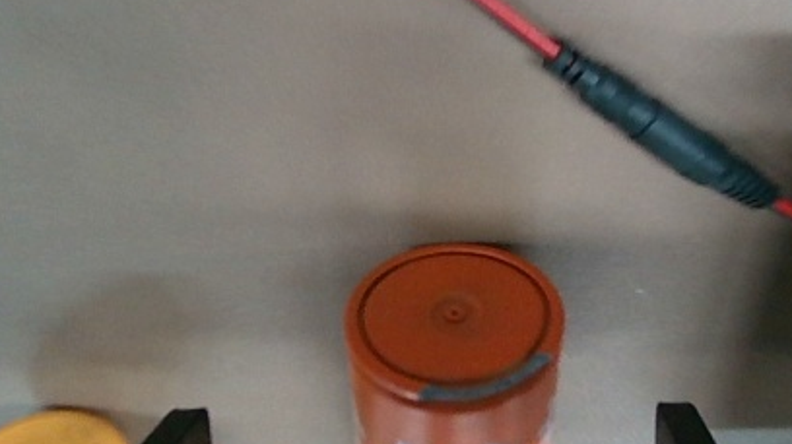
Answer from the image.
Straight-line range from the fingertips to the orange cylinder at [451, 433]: 1.0 in.
